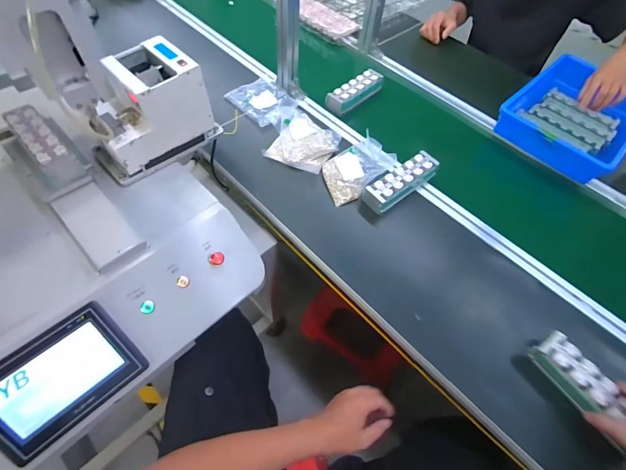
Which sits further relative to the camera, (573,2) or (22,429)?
(573,2)

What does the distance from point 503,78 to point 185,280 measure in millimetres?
1228

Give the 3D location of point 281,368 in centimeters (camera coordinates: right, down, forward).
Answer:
(-13.1, 55.0, 135.8)

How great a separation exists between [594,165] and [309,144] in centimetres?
69.4

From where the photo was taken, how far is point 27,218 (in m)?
0.608

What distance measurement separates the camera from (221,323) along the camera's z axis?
2.223ft

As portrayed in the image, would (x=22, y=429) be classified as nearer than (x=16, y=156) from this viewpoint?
Yes

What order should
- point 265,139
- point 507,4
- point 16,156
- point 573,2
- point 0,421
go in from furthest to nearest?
point 507,4
point 573,2
point 265,139
point 16,156
point 0,421

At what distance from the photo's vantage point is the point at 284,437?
1.668 ft

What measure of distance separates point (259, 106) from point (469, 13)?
1.090 m

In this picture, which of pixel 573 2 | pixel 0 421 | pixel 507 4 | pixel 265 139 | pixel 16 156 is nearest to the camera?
pixel 0 421

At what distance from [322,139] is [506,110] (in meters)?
0.492

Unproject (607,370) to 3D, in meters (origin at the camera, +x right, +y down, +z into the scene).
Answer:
(0.568, 0.261, 0.637)

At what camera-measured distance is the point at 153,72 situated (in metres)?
0.606

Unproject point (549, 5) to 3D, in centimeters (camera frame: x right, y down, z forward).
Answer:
(85.4, -82.5, 118.8)

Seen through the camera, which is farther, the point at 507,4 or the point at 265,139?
the point at 507,4

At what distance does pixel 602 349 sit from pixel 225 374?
741mm

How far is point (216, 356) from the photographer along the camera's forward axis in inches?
25.29

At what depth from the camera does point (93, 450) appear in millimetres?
1111

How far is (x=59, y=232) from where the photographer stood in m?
0.592

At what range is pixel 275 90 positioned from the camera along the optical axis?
0.930 m

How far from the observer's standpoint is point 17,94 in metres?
0.782

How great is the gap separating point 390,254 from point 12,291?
2.494 feet
